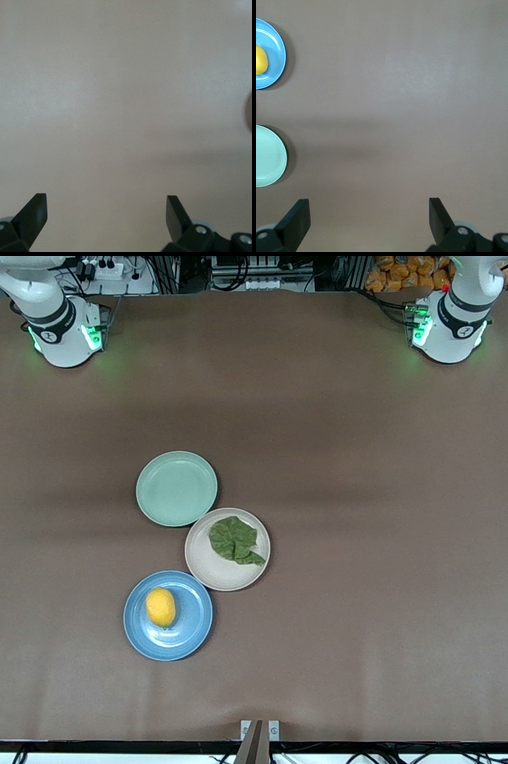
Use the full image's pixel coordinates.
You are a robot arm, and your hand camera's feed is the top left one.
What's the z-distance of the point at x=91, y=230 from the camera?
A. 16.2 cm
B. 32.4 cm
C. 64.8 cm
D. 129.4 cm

C.

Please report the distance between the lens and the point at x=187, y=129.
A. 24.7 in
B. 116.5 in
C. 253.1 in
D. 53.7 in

A.

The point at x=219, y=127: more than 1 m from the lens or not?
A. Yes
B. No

B.

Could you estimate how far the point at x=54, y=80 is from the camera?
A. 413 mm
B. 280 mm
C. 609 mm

C.

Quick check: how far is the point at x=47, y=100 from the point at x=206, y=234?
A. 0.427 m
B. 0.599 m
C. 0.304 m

B.

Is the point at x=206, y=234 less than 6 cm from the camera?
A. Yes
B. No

B.

